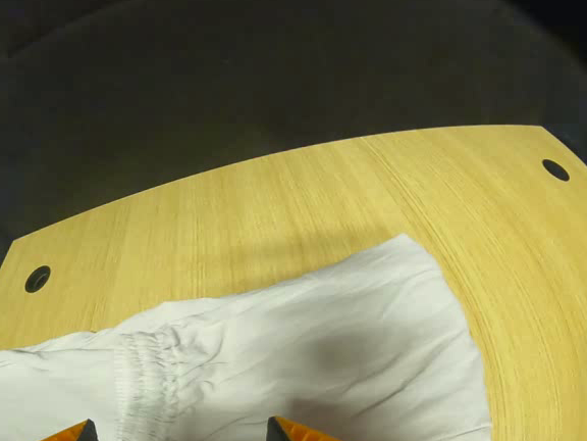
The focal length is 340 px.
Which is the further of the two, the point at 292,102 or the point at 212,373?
the point at 292,102

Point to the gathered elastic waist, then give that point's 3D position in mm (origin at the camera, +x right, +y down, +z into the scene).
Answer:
(143, 376), at (-110, 135, 203)

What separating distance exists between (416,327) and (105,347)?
0.33 m

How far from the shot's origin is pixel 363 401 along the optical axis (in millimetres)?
197

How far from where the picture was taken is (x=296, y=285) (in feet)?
0.96

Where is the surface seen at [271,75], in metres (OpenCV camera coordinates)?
(-0.010, -0.208, 0.379)

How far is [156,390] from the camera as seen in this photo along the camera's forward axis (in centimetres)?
20.3

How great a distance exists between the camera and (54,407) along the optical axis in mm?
237

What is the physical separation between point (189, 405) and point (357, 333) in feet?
0.49

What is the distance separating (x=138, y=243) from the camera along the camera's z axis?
1.467 feet

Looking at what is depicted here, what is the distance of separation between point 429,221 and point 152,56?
38.0cm

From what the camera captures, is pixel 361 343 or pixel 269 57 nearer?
pixel 361 343

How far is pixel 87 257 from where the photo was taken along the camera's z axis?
0.45m

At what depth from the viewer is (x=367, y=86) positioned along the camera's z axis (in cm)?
42.0

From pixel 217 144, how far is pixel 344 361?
36.1cm

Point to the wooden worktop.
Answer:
[539, 258]

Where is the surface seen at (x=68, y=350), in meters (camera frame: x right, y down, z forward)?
(-0.263, 0.173, 0.291)

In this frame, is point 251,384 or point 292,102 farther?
point 292,102

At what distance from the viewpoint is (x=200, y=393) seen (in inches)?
8.67
